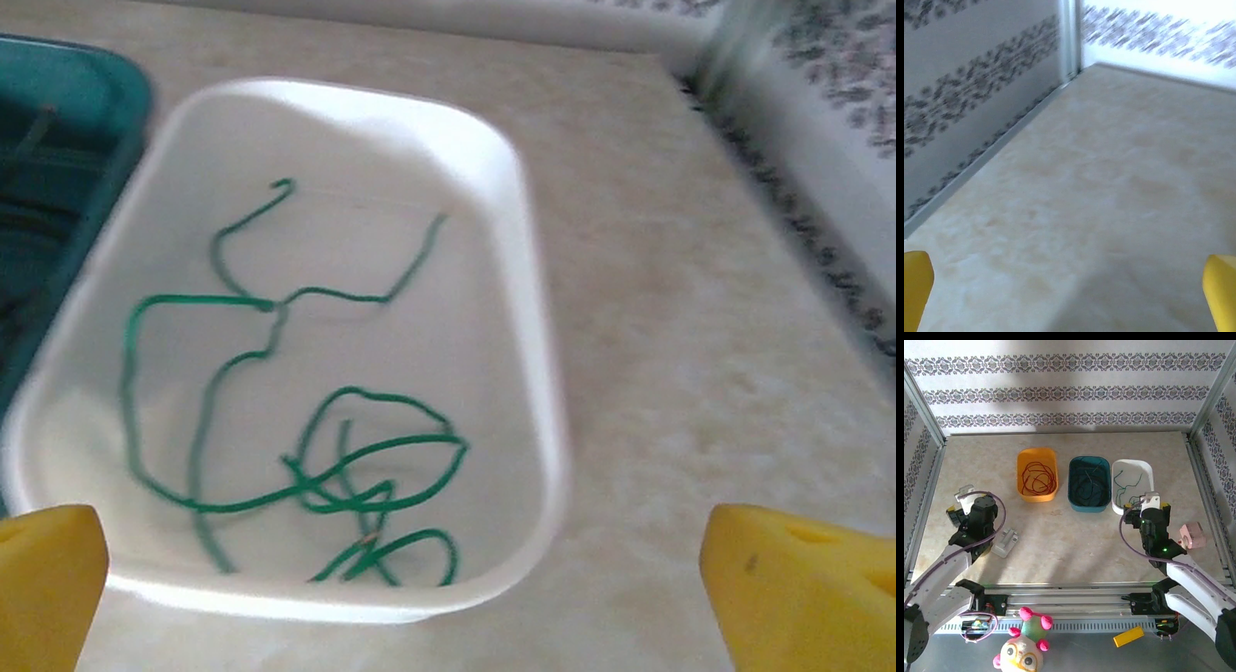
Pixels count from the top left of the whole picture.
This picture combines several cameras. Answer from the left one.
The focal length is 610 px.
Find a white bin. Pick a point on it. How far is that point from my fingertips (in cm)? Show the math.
Where the fingertips would meet: at (405, 537), depth ≈ 9.3 cm
White bin: at (538, 317), depth ≈ 22.7 cm
Forward = object depth - fingertip depth = 22.7 - 9.3 = 13.4 cm
Right of the fingertips ≈ 5.0 cm
Down from the fingertips ≈ -3.2 cm
Straight-line distance = √(forward² + right² + down²) = √(13.4² + 5.0² + (-3.2)²) = 14.7 cm
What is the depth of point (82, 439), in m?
0.214
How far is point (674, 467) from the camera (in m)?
0.264
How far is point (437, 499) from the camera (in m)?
0.235
